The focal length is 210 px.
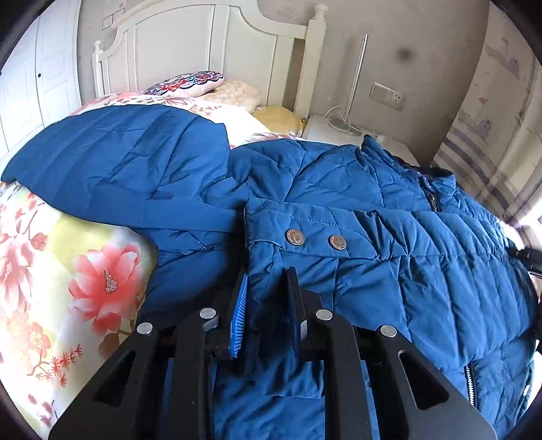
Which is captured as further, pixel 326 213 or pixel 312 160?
pixel 312 160

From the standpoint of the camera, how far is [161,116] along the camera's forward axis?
185mm

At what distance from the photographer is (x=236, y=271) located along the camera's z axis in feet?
0.411

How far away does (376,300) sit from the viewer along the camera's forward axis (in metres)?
0.109

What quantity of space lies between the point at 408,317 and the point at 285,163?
7.28 inches

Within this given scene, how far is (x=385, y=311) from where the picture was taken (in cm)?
10.4

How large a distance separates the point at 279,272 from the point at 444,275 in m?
0.136

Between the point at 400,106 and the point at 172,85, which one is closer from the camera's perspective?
the point at 172,85

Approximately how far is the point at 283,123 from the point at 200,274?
0.752 m

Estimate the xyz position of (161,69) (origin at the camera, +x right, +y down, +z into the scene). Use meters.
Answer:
(-0.615, -0.859, 0.799)

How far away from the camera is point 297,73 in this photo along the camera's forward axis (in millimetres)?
744

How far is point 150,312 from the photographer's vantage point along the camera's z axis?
0.100m

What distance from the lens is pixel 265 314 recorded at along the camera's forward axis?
101 millimetres

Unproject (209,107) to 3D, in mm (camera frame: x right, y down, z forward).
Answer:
(-100, -185, 285)

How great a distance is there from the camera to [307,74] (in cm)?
73.2

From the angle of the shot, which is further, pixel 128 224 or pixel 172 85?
pixel 172 85

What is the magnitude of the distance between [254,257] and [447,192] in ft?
1.004

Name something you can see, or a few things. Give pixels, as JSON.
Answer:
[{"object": "striped curtain", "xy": [481, 159]}]
